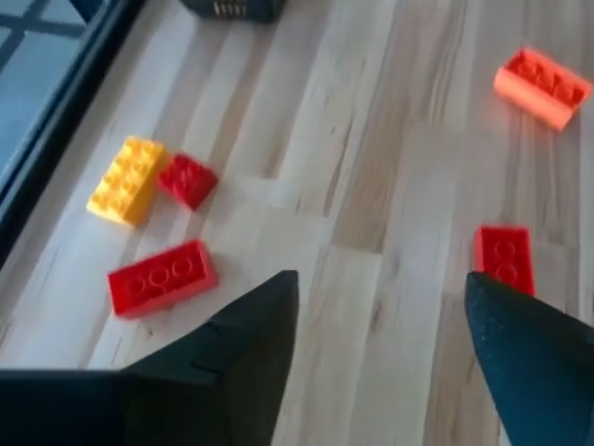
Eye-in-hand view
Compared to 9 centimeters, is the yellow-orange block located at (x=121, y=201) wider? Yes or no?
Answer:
No
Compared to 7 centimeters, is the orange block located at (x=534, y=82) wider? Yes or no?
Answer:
No
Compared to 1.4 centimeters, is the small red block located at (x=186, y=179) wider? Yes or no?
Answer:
Yes
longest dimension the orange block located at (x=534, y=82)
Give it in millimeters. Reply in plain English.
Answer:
In real life, the orange block located at (x=534, y=82) is about 64 millimeters long.
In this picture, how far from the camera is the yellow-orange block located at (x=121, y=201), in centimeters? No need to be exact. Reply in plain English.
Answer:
The yellow-orange block located at (x=121, y=201) lies at roughly 30 centimeters from the camera.
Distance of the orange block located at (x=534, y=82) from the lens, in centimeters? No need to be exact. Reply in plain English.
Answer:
The z-distance from the camera to the orange block located at (x=534, y=82) is 32 centimeters.
